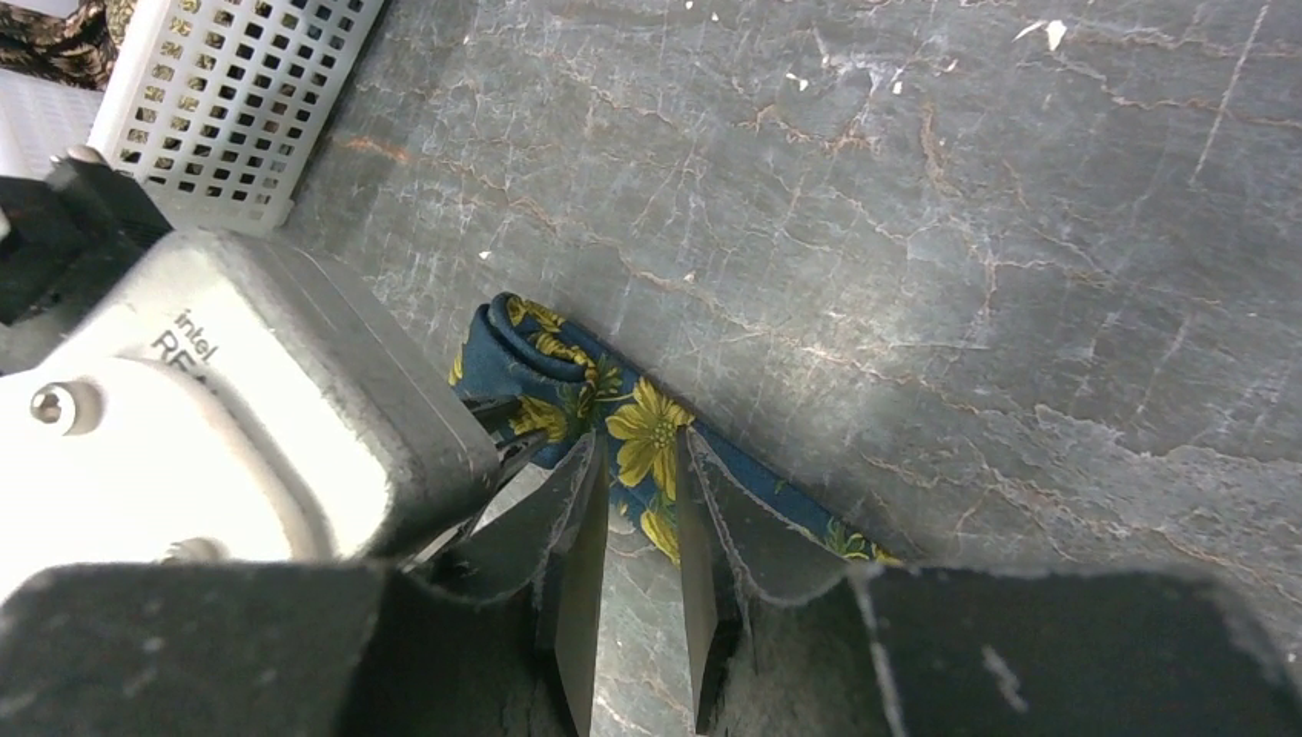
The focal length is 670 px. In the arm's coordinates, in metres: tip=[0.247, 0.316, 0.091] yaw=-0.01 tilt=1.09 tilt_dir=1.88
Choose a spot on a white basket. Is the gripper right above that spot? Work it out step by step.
White basket: at (232, 68)
Going straight down, the gripper lands at: (772, 444)
Gap right in the image: about -0.232 m
Gap up in the image: about 0.173 m
Image right, in the arm's axes = (cos(yaw), sin(yaw)) = (cos(-0.01), sin(-0.01)) = (1.000, -0.010)
Image up, in the arm's axes = (-sin(yaw), cos(yaw)) = (0.010, 1.000)
Move = gap right * image right + gap up * image up = -0.232 * (1.000, -0.010) + 0.173 * (0.010, 1.000) = (-0.230, 0.175) m
Target = tip + move = (0.247, 0.316) + (-0.230, 0.175) = (0.017, 0.491) m
Distance to move = sqrt((-0.230)^2 + 0.175^2) = 0.289 m
Lined up (within 0.02 m)? 0.289 >= 0.02, so no
